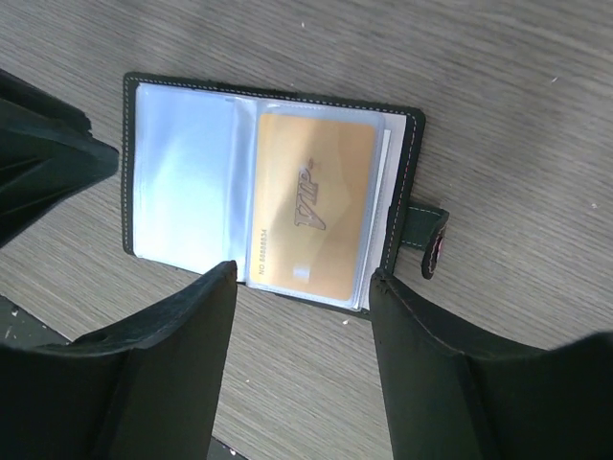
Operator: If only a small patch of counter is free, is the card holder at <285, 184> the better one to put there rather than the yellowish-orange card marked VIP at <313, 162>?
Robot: No.
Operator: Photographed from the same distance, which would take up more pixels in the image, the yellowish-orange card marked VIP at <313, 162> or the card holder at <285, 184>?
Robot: The card holder.
